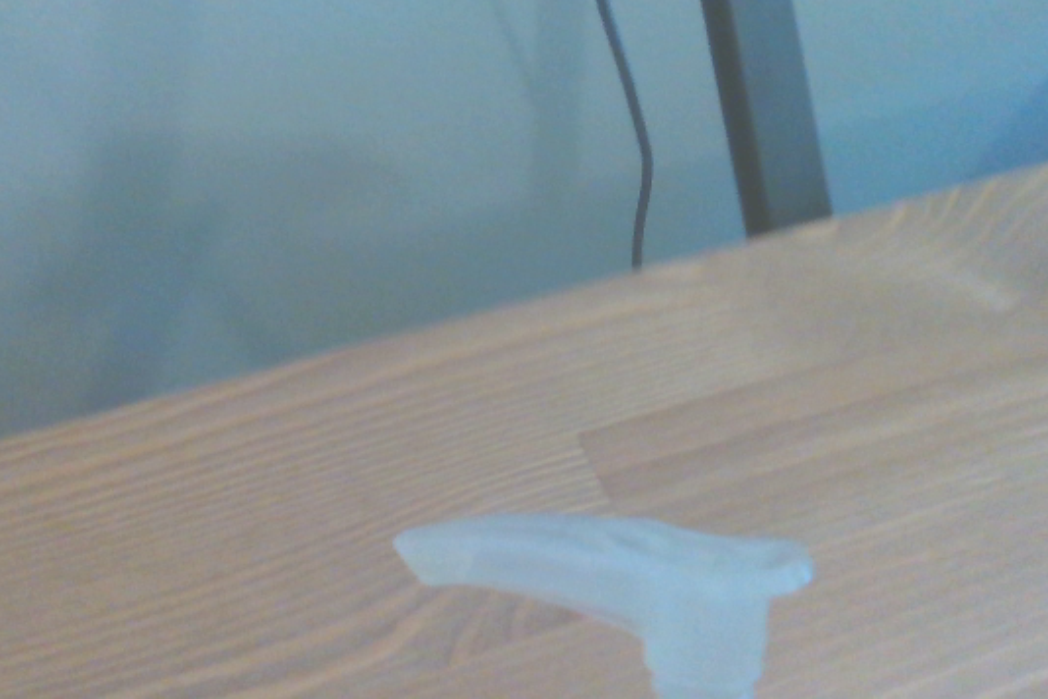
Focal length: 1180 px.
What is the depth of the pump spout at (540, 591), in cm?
27.1
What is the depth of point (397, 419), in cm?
30.0
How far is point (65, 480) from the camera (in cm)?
28.2
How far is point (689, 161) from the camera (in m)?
0.801
